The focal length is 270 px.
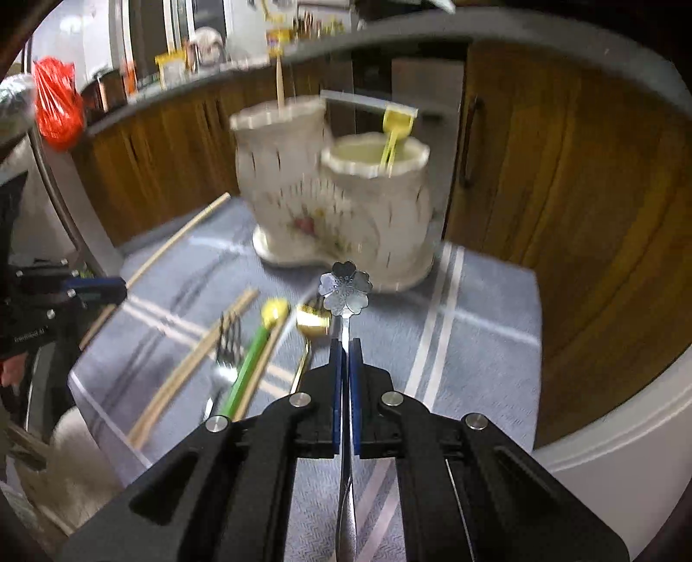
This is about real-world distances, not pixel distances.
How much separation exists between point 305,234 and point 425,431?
197mm

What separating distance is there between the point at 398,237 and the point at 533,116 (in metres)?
0.26

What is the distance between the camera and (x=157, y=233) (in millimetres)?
1206

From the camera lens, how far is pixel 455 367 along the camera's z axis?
0.18 m

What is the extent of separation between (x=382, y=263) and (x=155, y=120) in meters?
1.32

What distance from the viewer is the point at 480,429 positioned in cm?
6.2

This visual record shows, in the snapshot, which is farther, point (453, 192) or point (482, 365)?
point (453, 192)

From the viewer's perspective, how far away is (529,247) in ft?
1.01

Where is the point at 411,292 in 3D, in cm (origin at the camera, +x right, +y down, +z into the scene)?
(6.3, 0.7, 23.7)

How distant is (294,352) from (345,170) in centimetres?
14.0

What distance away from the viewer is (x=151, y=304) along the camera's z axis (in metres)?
0.24

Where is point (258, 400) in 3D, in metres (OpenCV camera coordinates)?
(-0.061, 0.085, 0.173)

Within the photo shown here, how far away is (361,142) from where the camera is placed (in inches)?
8.00

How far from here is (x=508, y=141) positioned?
271mm

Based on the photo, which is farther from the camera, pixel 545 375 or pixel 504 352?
pixel 545 375

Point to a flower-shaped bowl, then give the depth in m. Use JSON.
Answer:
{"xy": [346, 290], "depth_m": 0.146}

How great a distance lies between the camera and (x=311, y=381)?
90 millimetres
